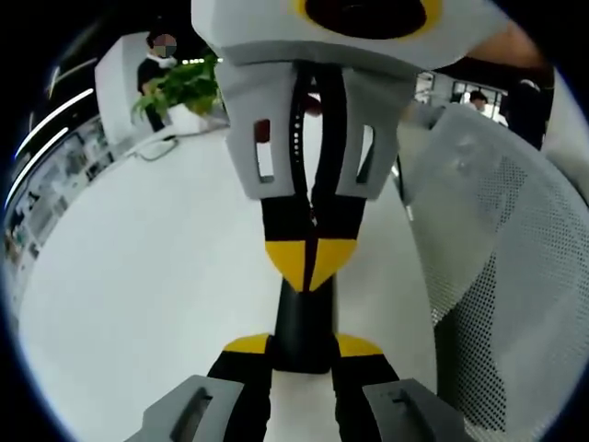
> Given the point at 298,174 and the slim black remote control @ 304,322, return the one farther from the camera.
the slim black remote control @ 304,322
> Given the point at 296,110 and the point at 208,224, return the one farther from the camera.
the point at 208,224
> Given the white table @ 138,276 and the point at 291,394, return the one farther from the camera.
the white table @ 138,276
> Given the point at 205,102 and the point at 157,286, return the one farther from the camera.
the point at 205,102
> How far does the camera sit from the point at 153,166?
37.8 cm
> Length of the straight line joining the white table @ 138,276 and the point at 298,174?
20.6 cm
